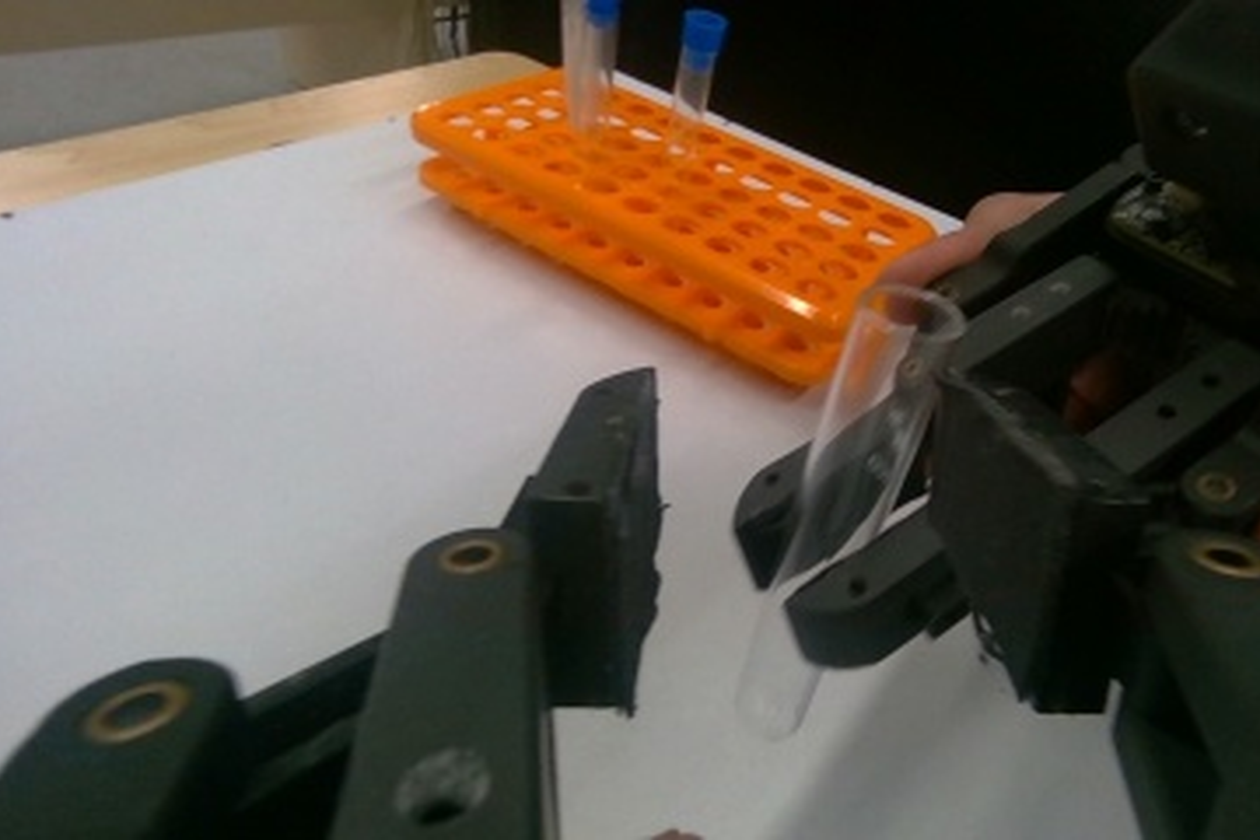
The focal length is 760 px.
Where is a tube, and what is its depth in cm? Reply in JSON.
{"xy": [873, 372], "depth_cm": 10.8}
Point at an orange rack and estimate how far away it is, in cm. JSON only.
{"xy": [722, 236], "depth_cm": 33.0}
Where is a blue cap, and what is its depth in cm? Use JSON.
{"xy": [701, 36], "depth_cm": 29.5}
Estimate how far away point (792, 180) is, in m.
0.38
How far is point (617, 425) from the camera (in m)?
0.09
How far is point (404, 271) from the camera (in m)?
0.35
